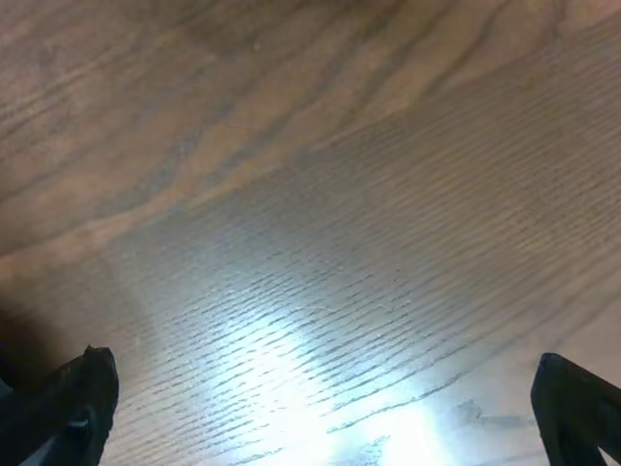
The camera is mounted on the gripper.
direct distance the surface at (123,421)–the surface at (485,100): 286 millimeters
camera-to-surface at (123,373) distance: 257 millimeters
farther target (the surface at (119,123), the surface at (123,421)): the surface at (123,421)
